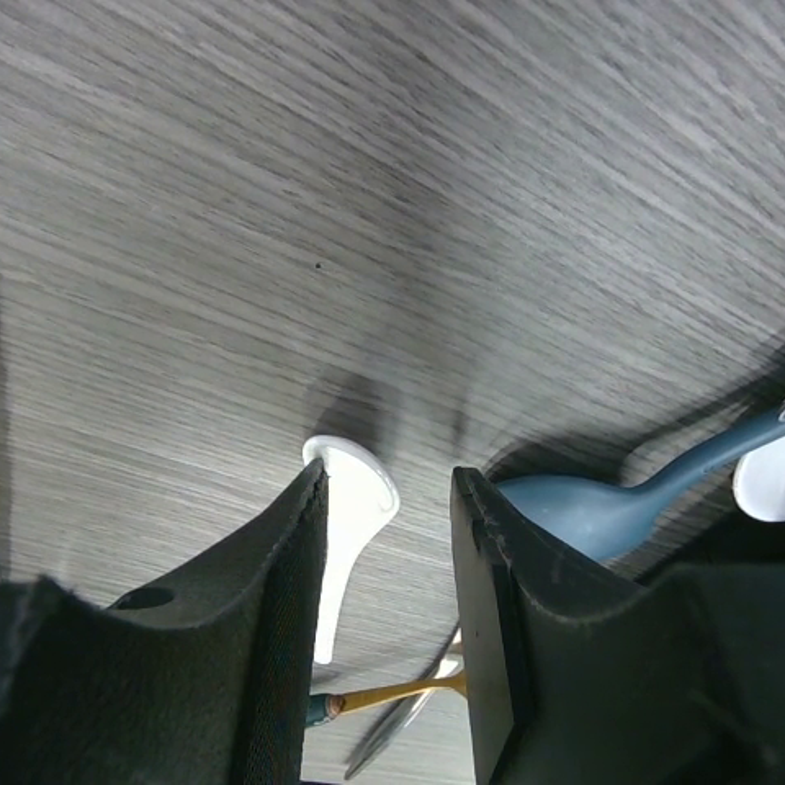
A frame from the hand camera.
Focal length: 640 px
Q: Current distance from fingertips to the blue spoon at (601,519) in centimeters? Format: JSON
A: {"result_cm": 4.9}
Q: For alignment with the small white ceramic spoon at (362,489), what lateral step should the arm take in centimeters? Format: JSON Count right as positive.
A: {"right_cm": -0.8}
